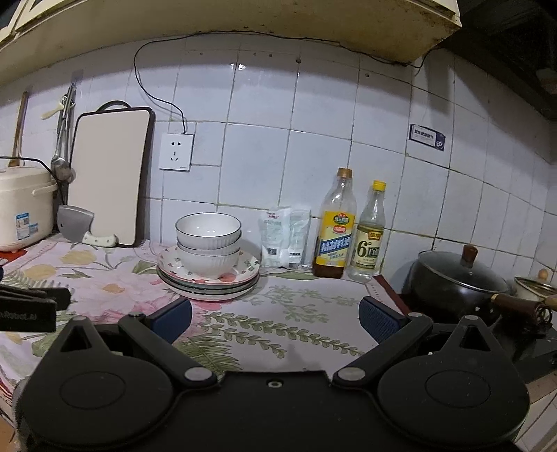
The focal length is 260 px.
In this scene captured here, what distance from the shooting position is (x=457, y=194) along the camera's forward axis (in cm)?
61.0

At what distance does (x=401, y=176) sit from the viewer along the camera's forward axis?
1.980ft

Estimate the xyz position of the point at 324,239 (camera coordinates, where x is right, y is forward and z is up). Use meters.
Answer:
(0.114, 0.590, 0.003)

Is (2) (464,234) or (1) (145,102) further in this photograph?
(2) (464,234)

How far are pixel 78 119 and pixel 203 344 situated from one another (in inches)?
28.51

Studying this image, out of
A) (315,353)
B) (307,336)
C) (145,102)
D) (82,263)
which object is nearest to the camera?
(315,353)

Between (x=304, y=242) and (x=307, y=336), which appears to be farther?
(x=304, y=242)

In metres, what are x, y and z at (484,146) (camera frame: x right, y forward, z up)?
(0.646, 0.561, 0.289)

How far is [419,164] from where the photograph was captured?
23.31 inches

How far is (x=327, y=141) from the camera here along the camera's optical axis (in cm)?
58.5

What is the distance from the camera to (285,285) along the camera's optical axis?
544 millimetres

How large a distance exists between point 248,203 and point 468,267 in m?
0.544

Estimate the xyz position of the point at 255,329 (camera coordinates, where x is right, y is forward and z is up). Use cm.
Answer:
(-3.0, 38.7, -13.8)

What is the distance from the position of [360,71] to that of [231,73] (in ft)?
1.061

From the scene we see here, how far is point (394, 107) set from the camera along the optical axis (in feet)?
1.811

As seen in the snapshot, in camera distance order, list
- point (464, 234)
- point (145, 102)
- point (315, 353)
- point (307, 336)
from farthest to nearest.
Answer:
point (464, 234)
point (145, 102)
point (307, 336)
point (315, 353)

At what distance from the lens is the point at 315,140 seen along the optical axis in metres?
0.586

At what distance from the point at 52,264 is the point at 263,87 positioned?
25.84 inches

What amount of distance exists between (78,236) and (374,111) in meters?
0.859

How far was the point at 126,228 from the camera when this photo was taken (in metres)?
0.593

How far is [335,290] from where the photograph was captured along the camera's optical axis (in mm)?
555

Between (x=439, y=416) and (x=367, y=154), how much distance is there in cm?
64.0

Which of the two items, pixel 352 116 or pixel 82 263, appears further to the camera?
pixel 352 116
